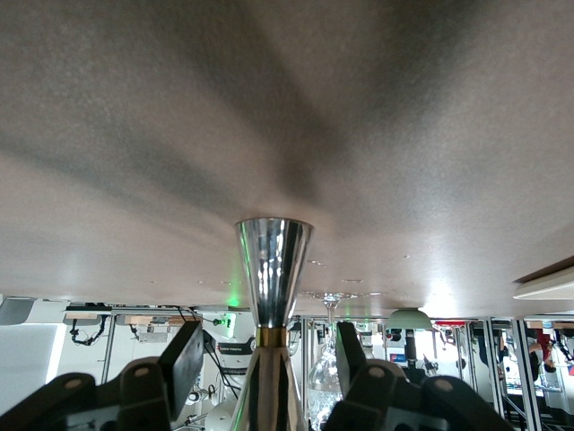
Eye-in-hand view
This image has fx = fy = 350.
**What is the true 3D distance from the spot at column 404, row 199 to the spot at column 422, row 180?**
roughly 1.9 cm

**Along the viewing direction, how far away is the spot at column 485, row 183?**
roughly 11.5 cm

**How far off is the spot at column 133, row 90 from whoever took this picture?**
roughly 7.0 cm

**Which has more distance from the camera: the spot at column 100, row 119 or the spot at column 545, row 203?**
the spot at column 545, row 203

